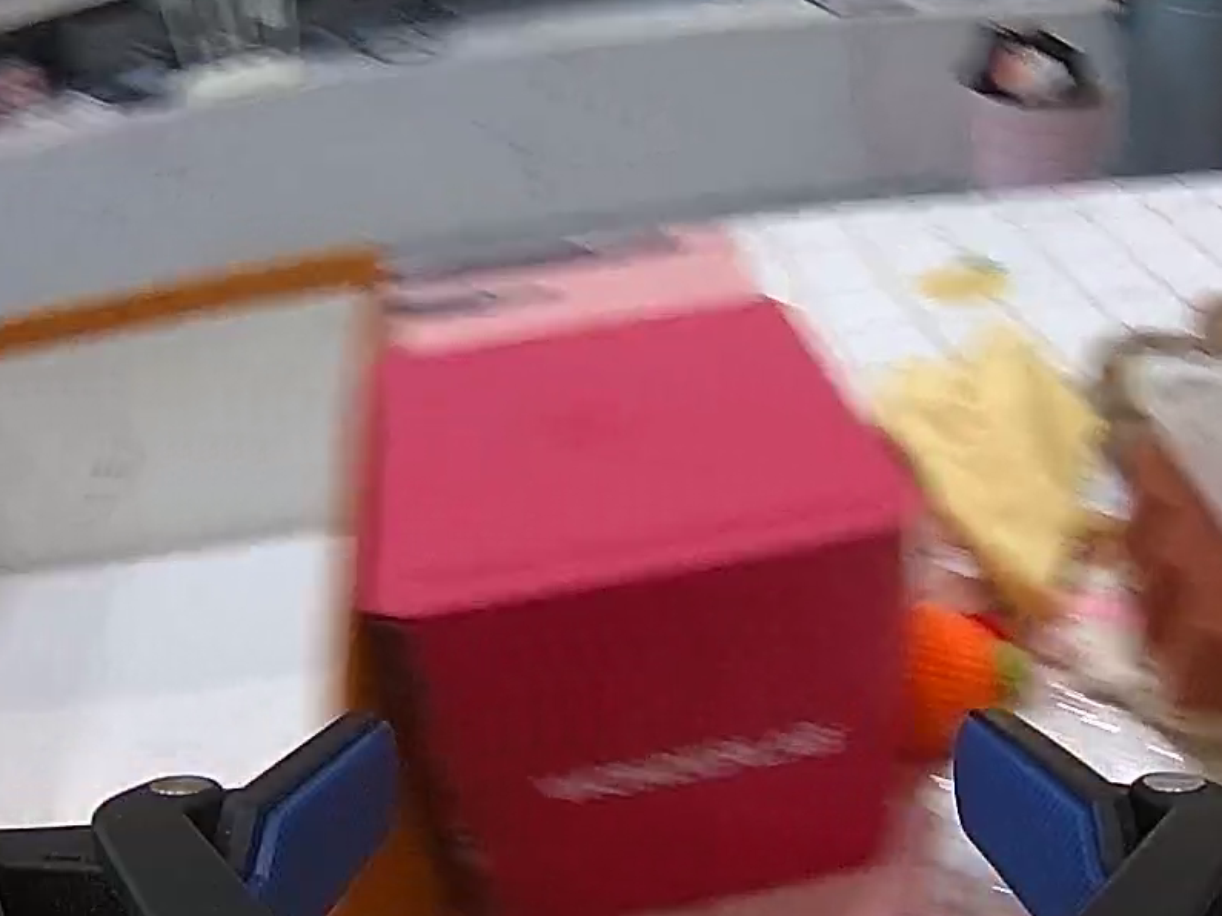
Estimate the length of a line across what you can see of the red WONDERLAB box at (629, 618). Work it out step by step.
Physical size ~ 11.8 cm
Opposite edges: (383, 651), (901, 582)
Size in pixels = sqrt((901 - 383)**2 + (651 - 582)**2) = 523 px
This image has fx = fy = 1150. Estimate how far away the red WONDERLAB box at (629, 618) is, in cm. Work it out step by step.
Distance from the camera = focal length * physical size / size in pixels = 1150 * 11.8 / 523 = 25.9 cm
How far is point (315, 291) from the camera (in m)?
0.42
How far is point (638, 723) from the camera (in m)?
0.26
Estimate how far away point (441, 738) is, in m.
0.25
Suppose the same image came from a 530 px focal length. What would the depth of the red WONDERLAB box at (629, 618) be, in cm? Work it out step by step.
Distance from the camera = focal length * physical size / size in pixels = 530 * 11.8 / 523 = 12.0 cm
